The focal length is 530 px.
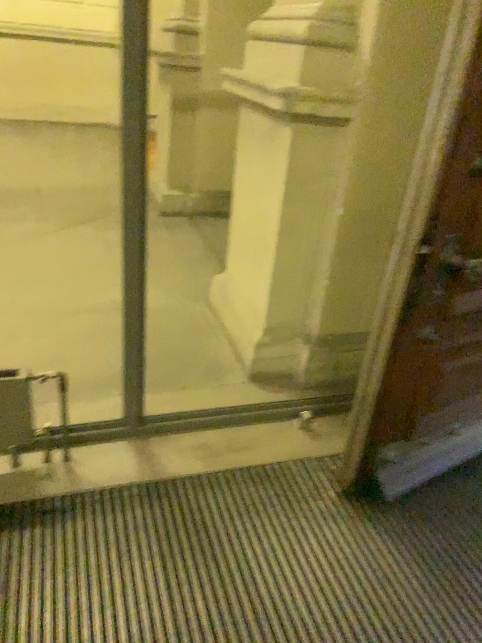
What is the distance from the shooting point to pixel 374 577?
5.51 feet

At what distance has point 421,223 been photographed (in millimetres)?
1490

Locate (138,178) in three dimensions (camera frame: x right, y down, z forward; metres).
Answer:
(-0.33, -0.45, 1.74)

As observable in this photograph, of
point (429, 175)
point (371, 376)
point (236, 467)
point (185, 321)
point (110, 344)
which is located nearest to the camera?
point (429, 175)

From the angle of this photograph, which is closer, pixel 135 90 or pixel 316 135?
pixel 135 90

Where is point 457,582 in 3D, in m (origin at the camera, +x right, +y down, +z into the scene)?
(0.69, 0.85, 1.69)

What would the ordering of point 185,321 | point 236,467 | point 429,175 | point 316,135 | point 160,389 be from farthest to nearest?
point 185,321, point 160,389, point 316,135, point 236,467, point 429,175

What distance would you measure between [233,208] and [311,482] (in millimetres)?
1560

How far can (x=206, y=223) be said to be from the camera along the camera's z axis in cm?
472

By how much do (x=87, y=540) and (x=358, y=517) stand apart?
930 millimetres

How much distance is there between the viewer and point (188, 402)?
7.87ft

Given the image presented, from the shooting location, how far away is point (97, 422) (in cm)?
217

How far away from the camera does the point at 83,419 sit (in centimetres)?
223

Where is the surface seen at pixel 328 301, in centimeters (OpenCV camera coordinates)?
(42, -6, 251)

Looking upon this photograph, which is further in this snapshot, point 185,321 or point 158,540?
point 185,321

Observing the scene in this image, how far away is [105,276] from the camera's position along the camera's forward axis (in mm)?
3479

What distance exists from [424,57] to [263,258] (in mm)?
1056

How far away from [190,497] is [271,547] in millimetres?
338

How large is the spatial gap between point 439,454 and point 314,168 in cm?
127

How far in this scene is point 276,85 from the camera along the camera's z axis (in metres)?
2.28

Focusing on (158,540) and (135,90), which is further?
(158,540)

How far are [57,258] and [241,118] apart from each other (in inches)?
66.0

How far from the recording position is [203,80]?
4375mm
